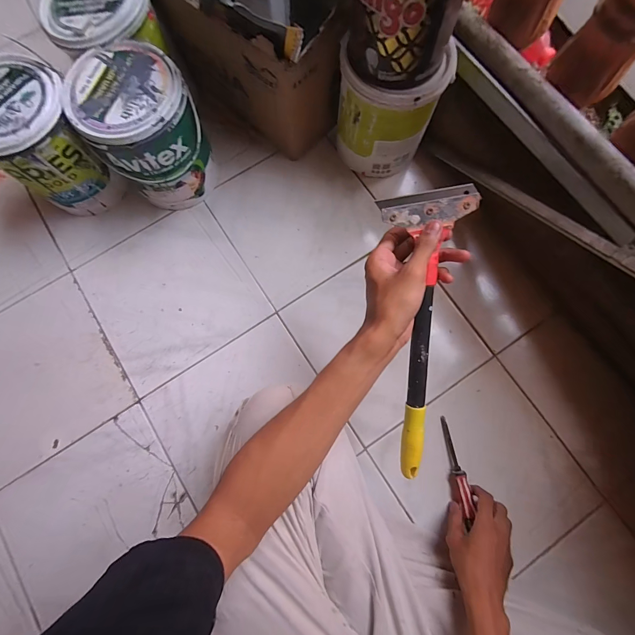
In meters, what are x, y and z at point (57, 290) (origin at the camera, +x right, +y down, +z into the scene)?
(-0.506, -0.052, 0.607)

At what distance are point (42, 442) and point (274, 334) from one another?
0.452 meters

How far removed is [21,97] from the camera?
18.91 inches

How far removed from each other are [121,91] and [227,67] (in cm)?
19.4

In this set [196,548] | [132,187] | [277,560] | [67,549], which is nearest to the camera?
[196,548]

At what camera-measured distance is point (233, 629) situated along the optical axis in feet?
1.201

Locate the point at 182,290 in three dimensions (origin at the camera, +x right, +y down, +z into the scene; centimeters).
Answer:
(-26.4, -5.3, 61.1)

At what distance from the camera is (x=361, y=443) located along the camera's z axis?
55.5cm

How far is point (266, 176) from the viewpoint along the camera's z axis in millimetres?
650

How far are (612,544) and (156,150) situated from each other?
98.2 cm

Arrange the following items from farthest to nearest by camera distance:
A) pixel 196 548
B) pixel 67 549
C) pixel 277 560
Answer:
1. pixel 67 549
2. pixel 277 560
3. pixel 196 548

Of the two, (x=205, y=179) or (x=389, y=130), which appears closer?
(x=389, y=130)

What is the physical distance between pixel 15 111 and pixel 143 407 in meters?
0.508

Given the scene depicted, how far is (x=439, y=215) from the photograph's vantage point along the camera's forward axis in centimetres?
32.9

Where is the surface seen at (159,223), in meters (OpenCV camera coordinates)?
(-0.326, -0.192, 0.640)

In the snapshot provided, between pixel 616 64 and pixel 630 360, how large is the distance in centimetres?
47.3

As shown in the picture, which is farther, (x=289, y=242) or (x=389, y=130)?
(x=289, y=242)

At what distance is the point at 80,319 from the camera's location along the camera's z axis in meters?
0.591

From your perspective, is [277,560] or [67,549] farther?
[67,549]

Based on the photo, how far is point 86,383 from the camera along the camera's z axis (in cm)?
57.3

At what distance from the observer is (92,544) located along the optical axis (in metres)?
0.531

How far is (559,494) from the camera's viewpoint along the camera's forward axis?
0.527 metres

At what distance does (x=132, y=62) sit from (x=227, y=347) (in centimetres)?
47.6
